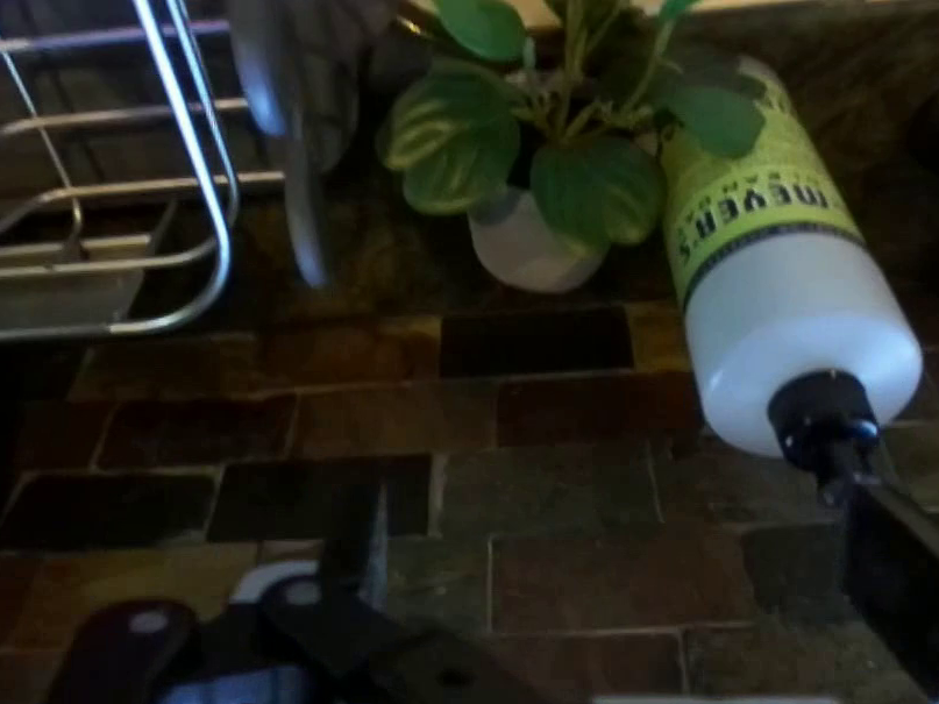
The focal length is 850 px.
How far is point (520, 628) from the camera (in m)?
0.328
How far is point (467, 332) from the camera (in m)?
0.445
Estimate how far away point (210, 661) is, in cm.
10.9
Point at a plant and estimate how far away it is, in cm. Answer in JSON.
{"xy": [590, 102], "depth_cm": 33.6}
